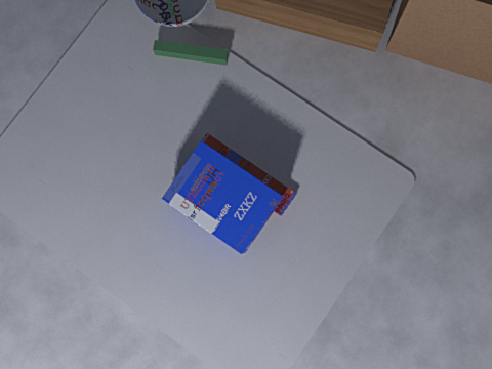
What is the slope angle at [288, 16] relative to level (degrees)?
about 90 degrees
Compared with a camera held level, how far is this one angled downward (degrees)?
about 80 degrees
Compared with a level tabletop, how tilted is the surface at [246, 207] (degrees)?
about 9 degrees
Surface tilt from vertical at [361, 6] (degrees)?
about 90 degrees
